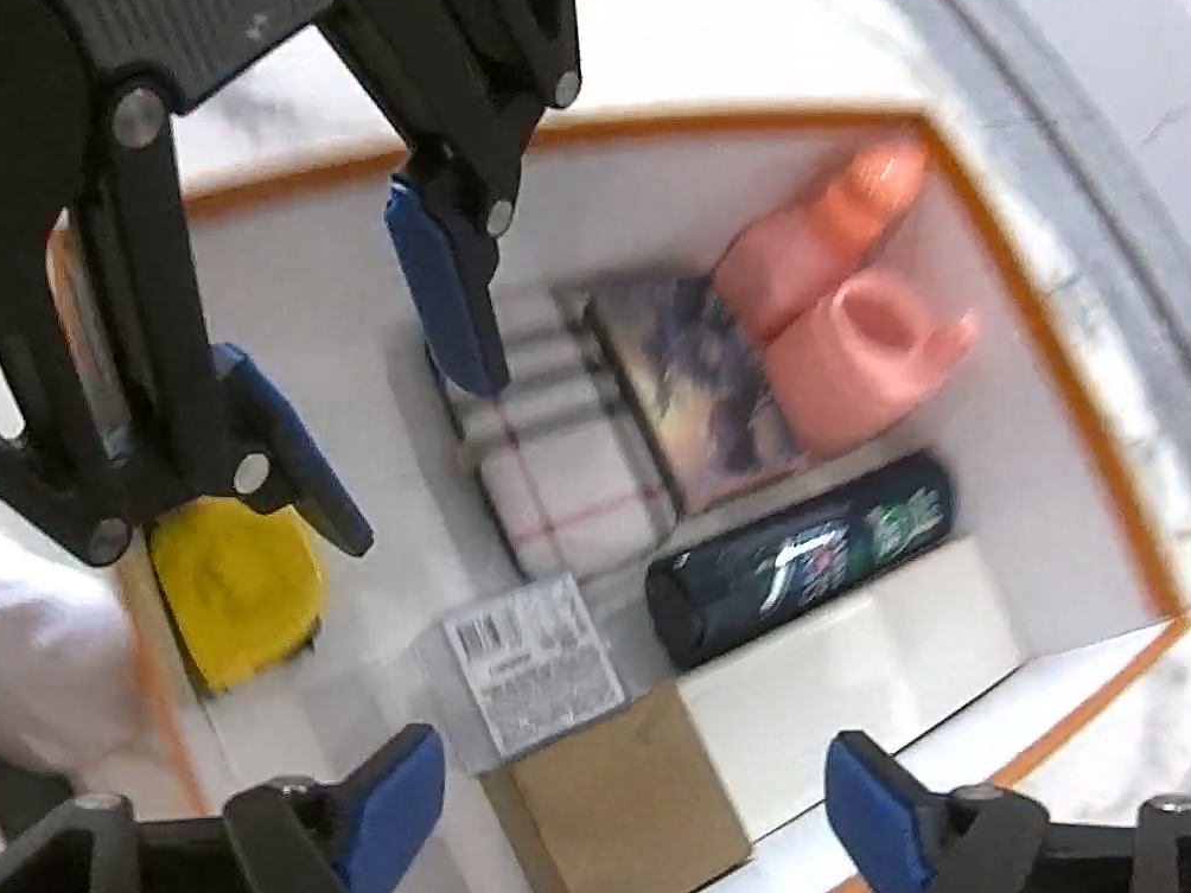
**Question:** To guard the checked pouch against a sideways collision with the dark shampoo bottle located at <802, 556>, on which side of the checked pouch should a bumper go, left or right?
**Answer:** Right

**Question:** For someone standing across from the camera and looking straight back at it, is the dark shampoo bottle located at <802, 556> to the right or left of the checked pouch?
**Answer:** Left

